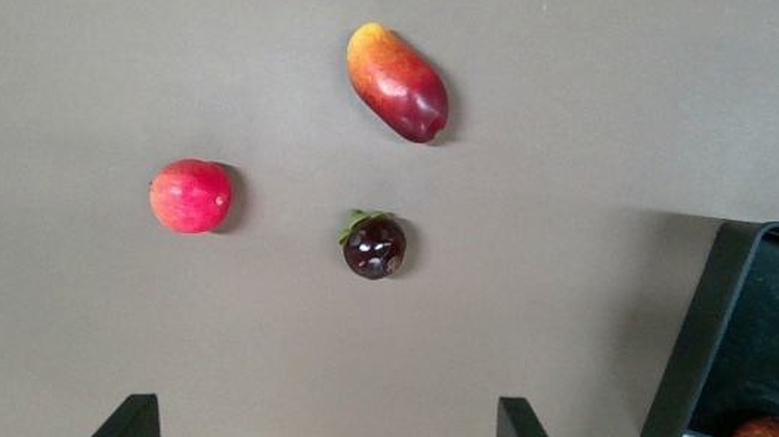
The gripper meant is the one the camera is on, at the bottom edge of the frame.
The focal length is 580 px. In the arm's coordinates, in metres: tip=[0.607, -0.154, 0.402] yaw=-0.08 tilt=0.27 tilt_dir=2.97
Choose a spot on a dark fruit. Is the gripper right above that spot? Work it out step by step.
Dark fruit: at (374, 247)
Going straight down, the gripper lands at: (464, 246)
Offset right in the picture ≈ -0.077 m
Offset up in the picture ≈ 0.005 m
Picture right, in the arm's axes = (cos(yaw), sin(yaw)) = (cos(-0.08), sin(-0.08)) = (0.997, -0.080)
Picture up, in the arm's axes = (-sin(yaw), cos(yaw)) = (0.080, 0.997)
Move = offset right × picture right + offset up × picture up = -0.077 × (0.997, -0.080) + 0.005 × (0.080, 0.997) = (-0.076, 0.011) m
Target = tip + move = (0.607, -0.154) + (-0.076, 0.011) = (0.531, -0.143) m
Length of the move = √((-0.076)² + 0.011²) = 0.077 m
Lined up (within 0.02 m)? 0.077 ≥ 0.02, so no
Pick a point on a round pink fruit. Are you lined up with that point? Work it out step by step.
Round pink fruit: at (191, 195)
Going straight down, the gripper lands at: (464, 246)
Offset right in the picture ≈ -0.256 m
Offset up in the picture ≈ 0.055 m
Picture right, in the arm's axes = (cos(yaw), sin(yaw)) = (cos(-0.08), sin(-0.08)) = (0.997, -0.080)
Picture up, in the arm's axes = (-sin(yaw), cos(yaw)) = (0.080, 0.997)
Move = offset right × picture right + offset up × picture up = -0.256 × (0.997, -0.080) + 0.055 × (0.080, 0.997) = (-0.251, 0.075) m
Target = tip + move = (0.607, -0.154) + (-0.251, 0.075) = (0.356, -0.079) m
Length of the move = √((-0.251)² + 0.075²) = 0.262 m
Lined up (within 0.02 m)? 0.262 ≥ 0.02, so no
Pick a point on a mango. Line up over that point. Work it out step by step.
Mango: at (398, 83)
Going straight down, the gripper lands at: (464, 246)
Offset right in the picture ≈ -0.050 m
Offset up in the picture ≈ 0.150 m
Picture right, in the arm's axes = (cos(yaw), sin(yaw)) = (cos(-0.08), sin(-0.08)) = (0.997, -0.080)
Picture up, in the arm's axes = (-sin(yaw), cos(yaw)) = (0.080, 0.997)
Move = offset right × picture right + offset up × picture up = -0.050 × (0.997, -0.080) + 0.150 × (0.080, 0.997) = (-0.038, 0.154) m
Target = tip + move = (0.607, -0.154) + (-0.038, 0.154) = (0.569, 0.000) m
Length of the move = √((-0.038)² + 0.154²) = 0.159 m
Lined up to begin with (within 0.02 m)? 0.159 ≥ 0.02, so no
